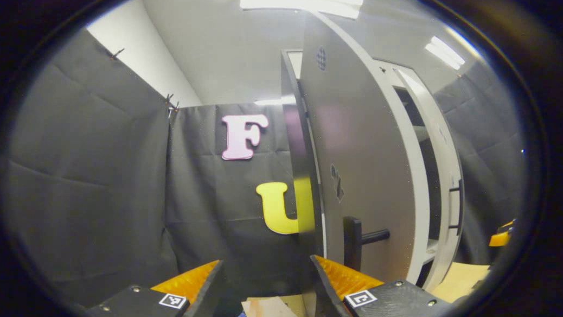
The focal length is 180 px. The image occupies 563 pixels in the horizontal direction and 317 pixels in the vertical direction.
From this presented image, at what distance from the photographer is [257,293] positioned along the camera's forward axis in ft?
2.362

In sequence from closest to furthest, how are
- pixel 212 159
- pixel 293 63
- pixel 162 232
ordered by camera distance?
1. pixel 293 63
2. pixel 162 232
3. pixel 212 159

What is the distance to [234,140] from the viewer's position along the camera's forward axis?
1.042 m

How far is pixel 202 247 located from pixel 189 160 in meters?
0.587

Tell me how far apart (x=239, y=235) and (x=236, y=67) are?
2.470 m

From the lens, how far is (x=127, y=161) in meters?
0.561

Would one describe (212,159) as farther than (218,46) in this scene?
No

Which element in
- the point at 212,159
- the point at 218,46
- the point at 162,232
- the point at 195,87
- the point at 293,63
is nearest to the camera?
the point at 293,63

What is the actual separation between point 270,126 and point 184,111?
64.5 cm

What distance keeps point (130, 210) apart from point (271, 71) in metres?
2.640

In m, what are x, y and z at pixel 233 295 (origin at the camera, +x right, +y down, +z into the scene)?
(-0.256, 0.913, 0.687)

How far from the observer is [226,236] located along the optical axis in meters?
0.818

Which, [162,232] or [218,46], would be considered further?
[218,46]

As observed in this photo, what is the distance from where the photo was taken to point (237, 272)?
0.752 metres

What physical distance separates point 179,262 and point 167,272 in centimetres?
12.5

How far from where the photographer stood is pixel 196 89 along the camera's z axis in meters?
2.447

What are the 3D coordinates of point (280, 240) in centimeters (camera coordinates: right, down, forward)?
(0.6, 50.6, 84.7)

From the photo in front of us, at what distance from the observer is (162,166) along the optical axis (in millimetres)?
830

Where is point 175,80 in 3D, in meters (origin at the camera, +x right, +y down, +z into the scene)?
(-1.313, -1.199, 1.715)

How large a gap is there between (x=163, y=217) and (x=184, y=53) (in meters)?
2.311

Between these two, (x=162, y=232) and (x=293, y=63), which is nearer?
(x=293, y=63)

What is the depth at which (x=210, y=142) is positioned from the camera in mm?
1014

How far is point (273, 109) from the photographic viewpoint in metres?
1.189
